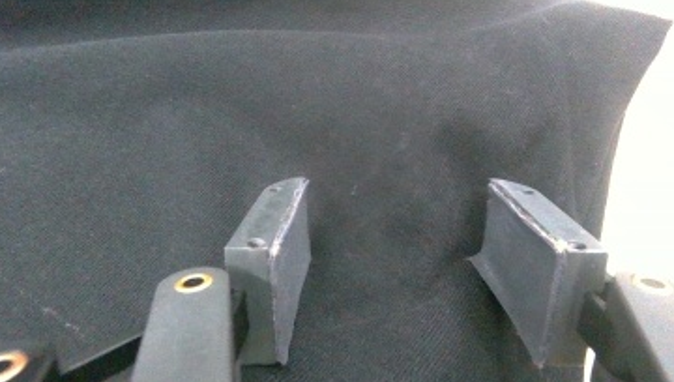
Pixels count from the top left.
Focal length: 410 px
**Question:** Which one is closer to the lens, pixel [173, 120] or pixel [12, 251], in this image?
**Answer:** pixel [12, 251]

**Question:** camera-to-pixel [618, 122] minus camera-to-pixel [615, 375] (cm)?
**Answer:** 7.7

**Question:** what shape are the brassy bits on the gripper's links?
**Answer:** they're round, like little rings.

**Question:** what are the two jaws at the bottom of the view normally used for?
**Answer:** they're for gripping and holding things.

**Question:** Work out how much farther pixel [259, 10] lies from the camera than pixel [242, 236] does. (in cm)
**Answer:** 8.9

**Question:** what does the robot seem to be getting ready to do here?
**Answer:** maybe grasp or handle some fabric

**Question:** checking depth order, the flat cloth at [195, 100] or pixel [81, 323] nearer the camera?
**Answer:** pixel [81, 323]

